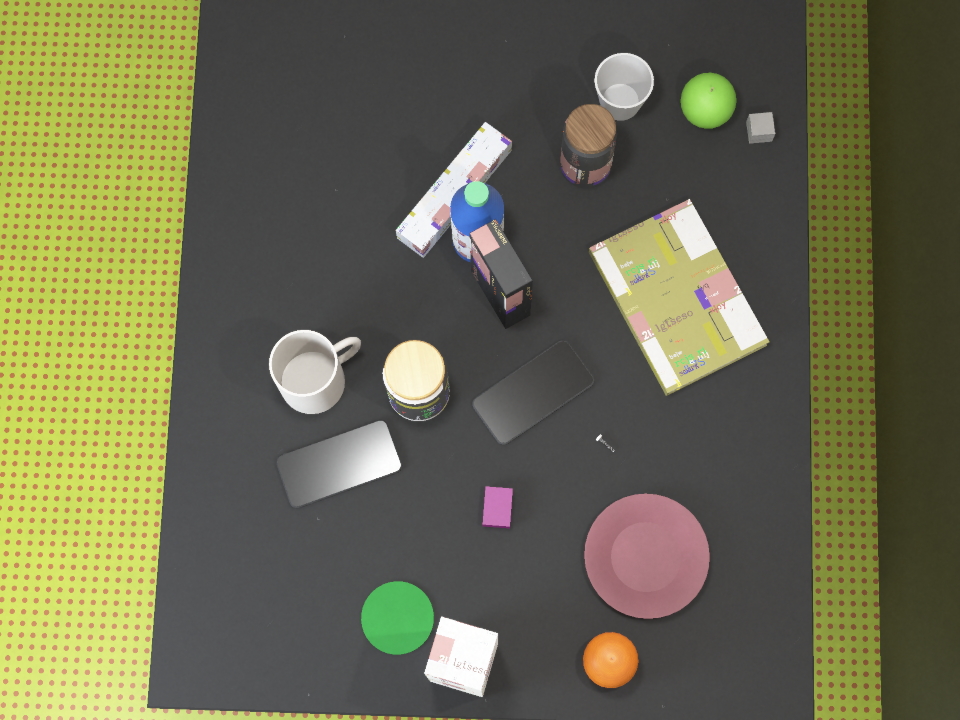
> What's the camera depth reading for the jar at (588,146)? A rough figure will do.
2.2 meters
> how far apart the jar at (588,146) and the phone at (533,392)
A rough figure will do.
0.3 meters
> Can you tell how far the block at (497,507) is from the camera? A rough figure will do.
2.3 meters
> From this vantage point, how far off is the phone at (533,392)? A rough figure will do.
2.3 meters
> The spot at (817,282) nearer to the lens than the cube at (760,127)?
no
